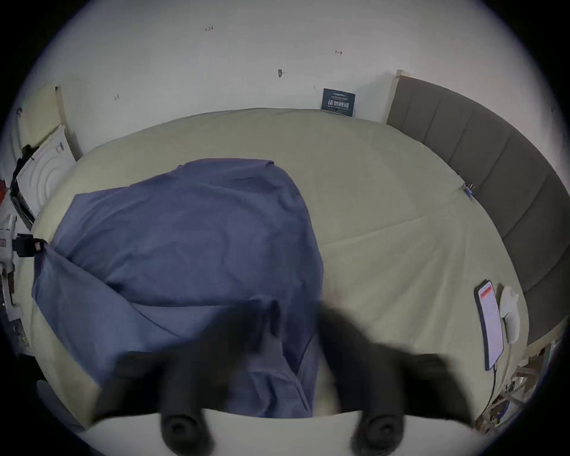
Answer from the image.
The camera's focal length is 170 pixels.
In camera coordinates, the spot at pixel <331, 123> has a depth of 51.0 cm.
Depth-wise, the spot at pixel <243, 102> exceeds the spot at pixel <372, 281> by 50.8 cm.
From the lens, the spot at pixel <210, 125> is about 49.2 cm away.
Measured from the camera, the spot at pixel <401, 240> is 19.4 cm away.
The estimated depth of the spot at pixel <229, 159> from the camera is 25.8 cm.
